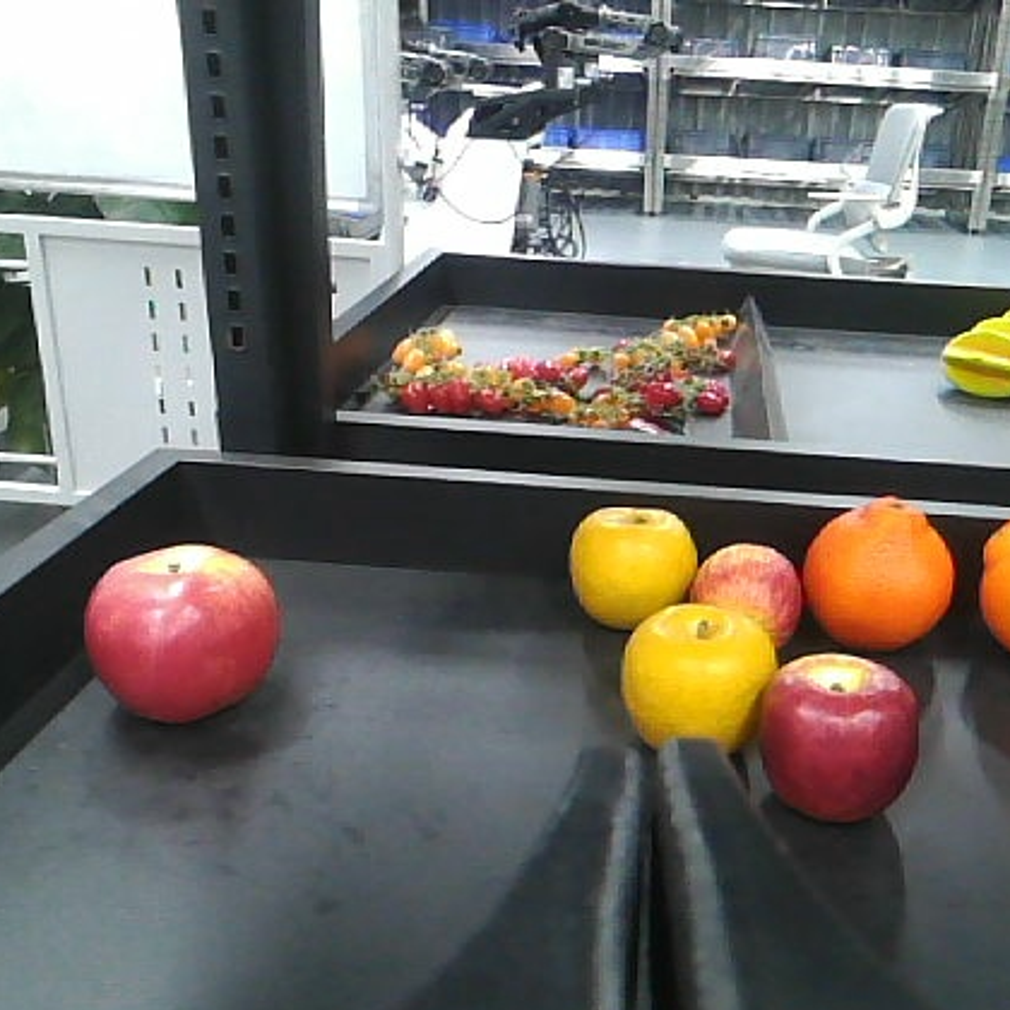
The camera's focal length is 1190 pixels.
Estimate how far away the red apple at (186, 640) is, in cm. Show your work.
Physical size ≈ 8.9 cm
Edge pixels: (157, 551), (211, 713)
Size in the image = √((211 − 157)² + (713 − 551)²) = 171 px
Distance = focal length × physical size ÷ size in the image = 1190 × 8.9 ÷ 171 = 61.9 cm
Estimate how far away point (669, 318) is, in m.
1.559
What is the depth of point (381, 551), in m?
0.825
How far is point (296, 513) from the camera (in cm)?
81.5
